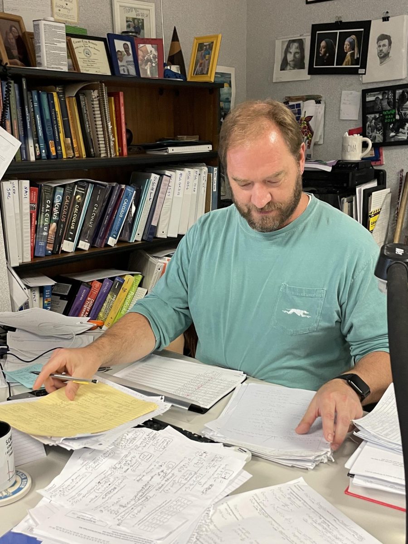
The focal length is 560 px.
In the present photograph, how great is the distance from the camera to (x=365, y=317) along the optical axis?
1.31 metres

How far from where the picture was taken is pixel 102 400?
1.15 m

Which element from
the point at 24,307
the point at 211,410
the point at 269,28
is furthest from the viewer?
the point at 269,28

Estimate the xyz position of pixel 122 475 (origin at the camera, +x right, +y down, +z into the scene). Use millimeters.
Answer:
(-136, 339, 932)

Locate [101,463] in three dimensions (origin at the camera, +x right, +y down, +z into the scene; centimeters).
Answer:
(-18, 33, 97)

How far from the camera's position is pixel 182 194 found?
246 cm

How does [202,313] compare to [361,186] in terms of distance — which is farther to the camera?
[361,186]

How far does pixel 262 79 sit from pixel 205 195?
969mm

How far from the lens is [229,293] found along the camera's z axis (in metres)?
1.49

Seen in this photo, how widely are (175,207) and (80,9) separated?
90cm

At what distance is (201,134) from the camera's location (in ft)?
8.74

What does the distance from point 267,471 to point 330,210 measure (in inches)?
29.7

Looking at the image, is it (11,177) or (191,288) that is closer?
(191,288)

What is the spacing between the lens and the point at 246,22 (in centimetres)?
312

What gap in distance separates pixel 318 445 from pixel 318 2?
2.51m

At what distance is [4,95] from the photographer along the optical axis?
1.83 metres

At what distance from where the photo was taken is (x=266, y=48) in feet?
10.1

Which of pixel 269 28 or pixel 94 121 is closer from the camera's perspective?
pixel 94 121

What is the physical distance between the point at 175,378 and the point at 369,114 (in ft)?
6.53

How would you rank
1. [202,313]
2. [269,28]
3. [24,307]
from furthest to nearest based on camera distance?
[269,28]
[24,307]
[202,313]

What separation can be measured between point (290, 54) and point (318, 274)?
1.99 metres

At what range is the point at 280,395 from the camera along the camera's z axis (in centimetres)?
120

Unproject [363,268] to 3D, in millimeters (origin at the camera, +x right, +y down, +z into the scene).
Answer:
(384, -9, 1348)
